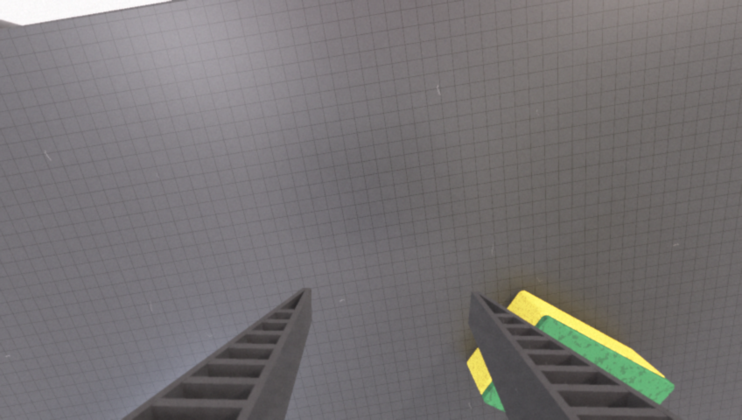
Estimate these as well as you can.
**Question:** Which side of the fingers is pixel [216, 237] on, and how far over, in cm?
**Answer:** Left: 11.0 centimetres.

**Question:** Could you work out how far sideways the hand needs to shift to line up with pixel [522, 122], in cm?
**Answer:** Right: 8.4 centimetres.

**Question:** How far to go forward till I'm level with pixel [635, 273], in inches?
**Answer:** 3.1 inches.

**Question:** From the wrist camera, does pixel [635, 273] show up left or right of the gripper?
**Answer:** Right.

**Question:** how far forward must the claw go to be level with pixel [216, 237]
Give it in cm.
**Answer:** 6.3 centimetres.

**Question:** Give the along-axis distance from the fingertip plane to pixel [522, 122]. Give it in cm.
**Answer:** 7.1 centimetres.

